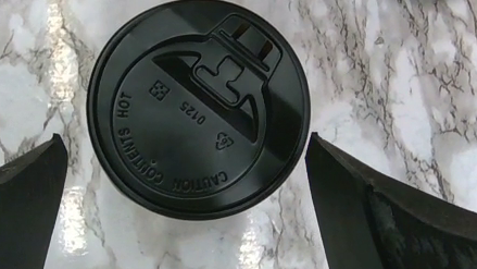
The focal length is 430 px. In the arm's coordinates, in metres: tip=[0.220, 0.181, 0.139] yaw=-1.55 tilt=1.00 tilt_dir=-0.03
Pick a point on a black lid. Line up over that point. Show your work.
Black lid: pixel (200, 99)
Where the gripper would land: (183, 152)
Offset right in the picture ~ 0.006 m
Offset up in the picture ~ 0.020 m
Picture right, in the arm's axes = (cos(yaw), sin(yaw)) = (cos(-1.55), sin(-1.55)) = (0.021, -1.000)
Picture up, in the arm's axes = (-sin(yaw), cos(yaw)) = (1.000, 0.021)
Move = offset right * picture right + offset up * picture up = 0.006 * (0.021, -1.000) + 0.020 * (1.000, 0.021) = (0.020, -0.006) m
Goal = tip + move = (0.220, 0.181) + (0.020, -0.006) = (0.240, 0.175) m
Distance to move = sqrt(0.020**2 + (-0.006)**2) = 0.021 m
Already lined up (within 0.02 m)? 0.021 >= 0.02, so no
